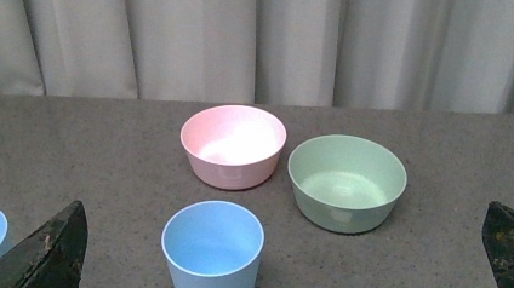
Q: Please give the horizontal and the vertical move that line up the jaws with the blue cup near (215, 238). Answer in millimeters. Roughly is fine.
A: 27 left, then 236 down
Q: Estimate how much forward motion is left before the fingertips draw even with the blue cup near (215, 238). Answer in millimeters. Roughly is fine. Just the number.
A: 225
